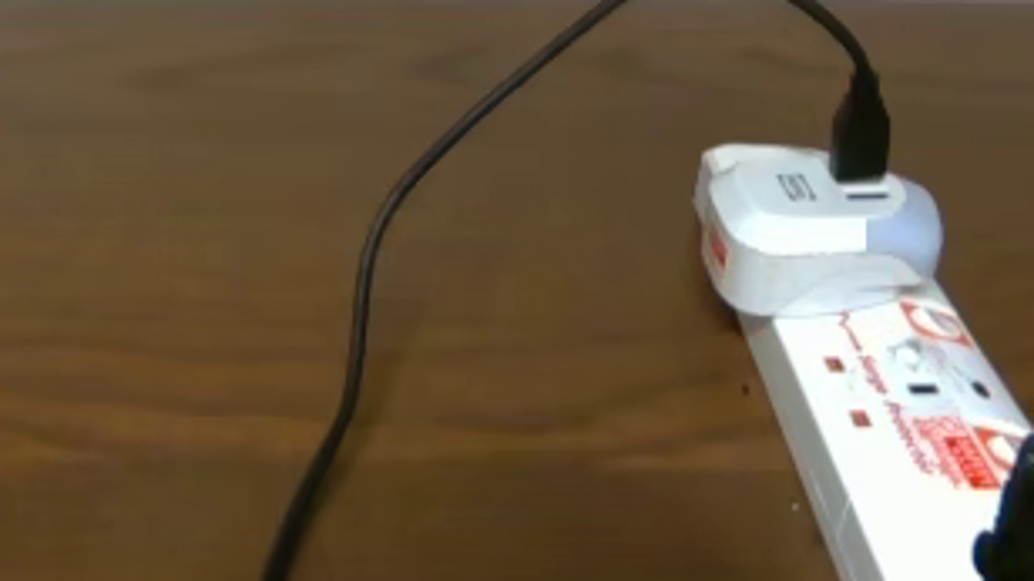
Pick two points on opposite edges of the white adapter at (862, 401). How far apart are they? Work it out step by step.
Real span ≈ 6.2 cm
Opposite edges: (784, 434), (979, 352)
Span in pixels = √((979 - 784)² + (434 - 352)²) = 212 px
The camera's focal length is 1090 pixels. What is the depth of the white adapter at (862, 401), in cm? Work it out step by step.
Depth = focal length · real span / span in pixels = 1090 · 6.2 / 212 = 31.9 cm
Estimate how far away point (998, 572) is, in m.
0.094
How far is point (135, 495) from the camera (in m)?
0.314
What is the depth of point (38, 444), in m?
0.332
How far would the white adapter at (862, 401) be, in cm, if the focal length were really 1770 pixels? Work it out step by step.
Depth = focal length · real span / span in pixels = 1770 · 6.2 / 212 = 51.8 cm
